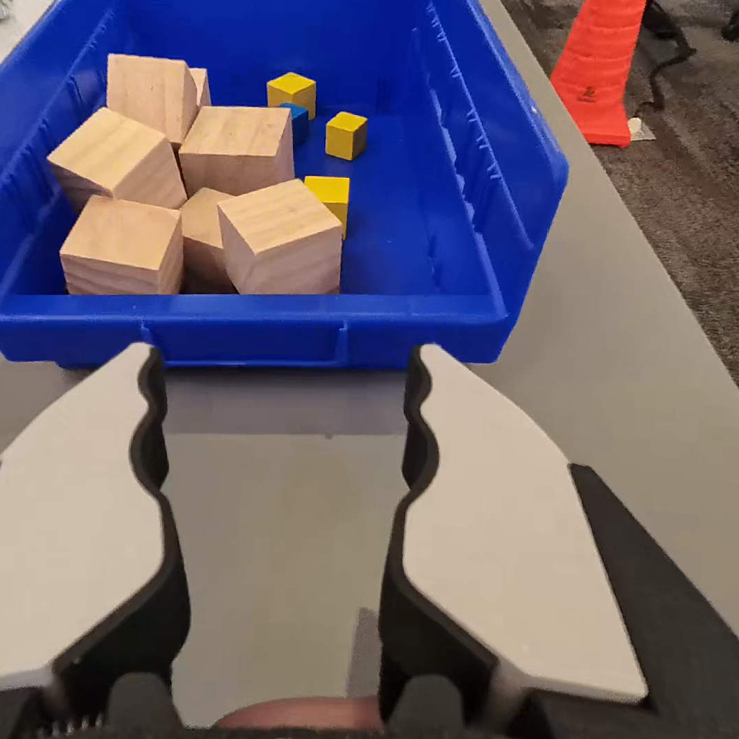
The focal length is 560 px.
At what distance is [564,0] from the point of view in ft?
8.785

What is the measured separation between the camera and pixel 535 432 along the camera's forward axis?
102mm

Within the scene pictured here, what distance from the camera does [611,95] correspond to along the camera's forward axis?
5.865ft

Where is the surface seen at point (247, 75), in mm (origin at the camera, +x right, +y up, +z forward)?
(-93, 213, 403)

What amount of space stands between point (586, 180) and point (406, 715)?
38.4 centimetres

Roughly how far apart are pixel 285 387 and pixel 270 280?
5.3cm

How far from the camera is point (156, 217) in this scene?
0.223 m

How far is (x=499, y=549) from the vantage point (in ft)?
0.257

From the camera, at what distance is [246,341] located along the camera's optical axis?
0.702 ft

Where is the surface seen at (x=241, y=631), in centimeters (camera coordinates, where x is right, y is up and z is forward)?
(-4.5, -8.8, 18.0)

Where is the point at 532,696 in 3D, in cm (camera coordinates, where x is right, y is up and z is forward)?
(1.7, -3.6, 6.3)

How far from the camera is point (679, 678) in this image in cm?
6.6

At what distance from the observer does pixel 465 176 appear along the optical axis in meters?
0.270

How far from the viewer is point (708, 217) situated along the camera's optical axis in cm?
161.9

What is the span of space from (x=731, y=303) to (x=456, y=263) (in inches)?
53.20
